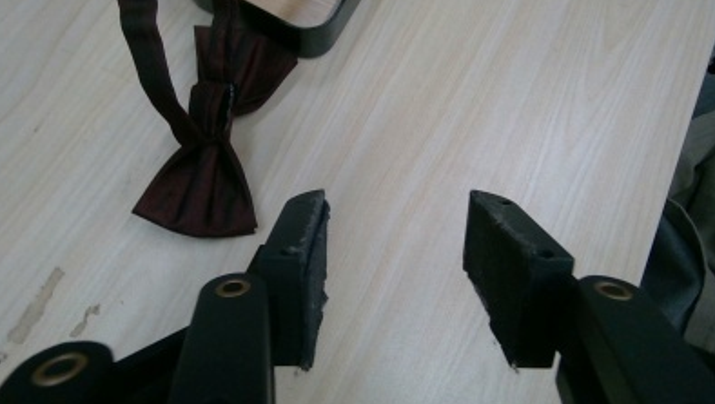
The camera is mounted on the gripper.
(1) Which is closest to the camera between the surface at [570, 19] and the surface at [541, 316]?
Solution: The surface at [541, 316]
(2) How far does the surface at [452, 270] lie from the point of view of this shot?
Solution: About 22.0 centimeters
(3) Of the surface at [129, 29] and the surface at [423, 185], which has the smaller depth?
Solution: The surface at [129, 29]
